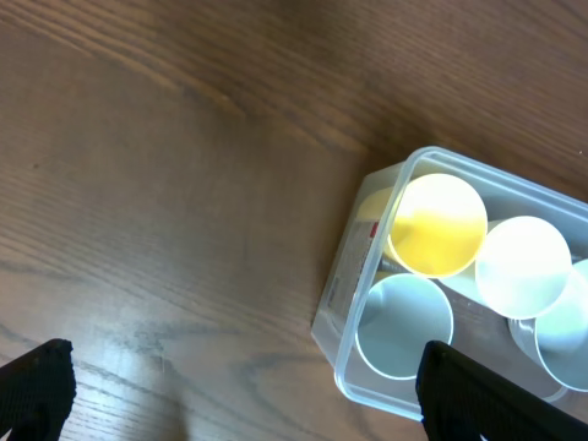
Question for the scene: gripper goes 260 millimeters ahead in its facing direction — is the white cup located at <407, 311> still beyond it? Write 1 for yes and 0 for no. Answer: 0
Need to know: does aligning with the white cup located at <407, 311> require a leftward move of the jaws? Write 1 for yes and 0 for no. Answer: 0
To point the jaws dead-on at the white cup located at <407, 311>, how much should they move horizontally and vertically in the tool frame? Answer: 131 millimeters right, 127 millimeters down
